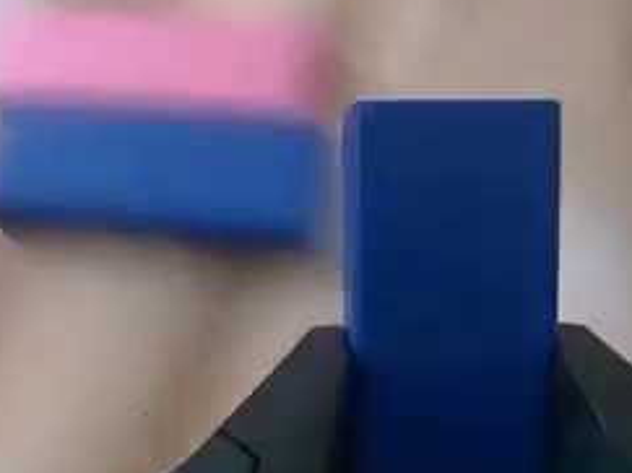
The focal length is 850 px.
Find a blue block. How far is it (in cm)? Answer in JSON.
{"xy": [209, 178], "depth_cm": 16.5}
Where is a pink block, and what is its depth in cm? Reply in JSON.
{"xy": [144, 61], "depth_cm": 17.9}
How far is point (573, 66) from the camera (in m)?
0.181
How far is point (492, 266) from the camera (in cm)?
9.4
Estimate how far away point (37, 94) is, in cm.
17.8
